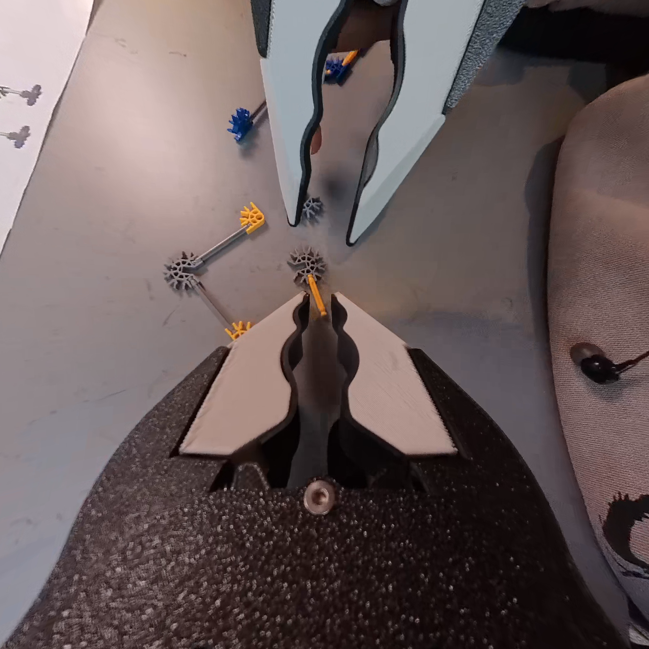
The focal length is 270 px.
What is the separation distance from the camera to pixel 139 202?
16.2 cm

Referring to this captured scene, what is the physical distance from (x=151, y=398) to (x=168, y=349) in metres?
0.026

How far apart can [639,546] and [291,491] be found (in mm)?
168

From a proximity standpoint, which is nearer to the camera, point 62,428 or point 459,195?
point 62,428

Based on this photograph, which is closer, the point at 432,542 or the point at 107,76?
the point at 432,542

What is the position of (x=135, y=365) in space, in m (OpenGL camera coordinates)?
(-0.099, -0.022, -0.143)

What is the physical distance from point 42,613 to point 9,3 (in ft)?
1.100

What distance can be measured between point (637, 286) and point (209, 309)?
0.214 meters

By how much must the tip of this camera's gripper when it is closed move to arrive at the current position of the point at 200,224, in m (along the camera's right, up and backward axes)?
(-0.074, 0.045, -0.010)

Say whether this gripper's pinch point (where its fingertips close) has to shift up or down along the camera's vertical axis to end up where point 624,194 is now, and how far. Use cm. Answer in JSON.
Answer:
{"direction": "up", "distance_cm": 5.3}

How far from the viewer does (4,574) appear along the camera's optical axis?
0.121 metres

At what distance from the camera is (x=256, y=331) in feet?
0.341

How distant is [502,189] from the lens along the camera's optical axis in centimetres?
18.6

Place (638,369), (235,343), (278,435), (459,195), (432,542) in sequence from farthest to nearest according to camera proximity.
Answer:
(459,195), (638,369), (235,343), (278,435), (432,542)

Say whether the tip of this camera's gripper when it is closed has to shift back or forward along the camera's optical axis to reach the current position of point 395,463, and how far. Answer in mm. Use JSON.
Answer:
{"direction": "back", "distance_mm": 89}

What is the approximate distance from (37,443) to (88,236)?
11.0 cm

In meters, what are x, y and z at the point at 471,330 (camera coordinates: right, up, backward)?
(0.088, -0.004, -0.163)

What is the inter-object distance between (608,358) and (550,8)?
252 mm

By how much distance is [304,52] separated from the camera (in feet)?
0.334

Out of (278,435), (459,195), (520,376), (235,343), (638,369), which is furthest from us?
(459,195)

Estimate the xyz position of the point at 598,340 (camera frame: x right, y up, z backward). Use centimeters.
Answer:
(13.9, -0.8, -13.9)

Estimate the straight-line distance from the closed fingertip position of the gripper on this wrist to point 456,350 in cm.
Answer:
8.3

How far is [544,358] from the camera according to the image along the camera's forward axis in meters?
0.163

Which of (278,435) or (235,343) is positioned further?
(235,343)

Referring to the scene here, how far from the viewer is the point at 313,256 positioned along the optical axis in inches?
6.48

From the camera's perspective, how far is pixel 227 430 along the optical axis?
0.068 m

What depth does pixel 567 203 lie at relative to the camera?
0.546ft
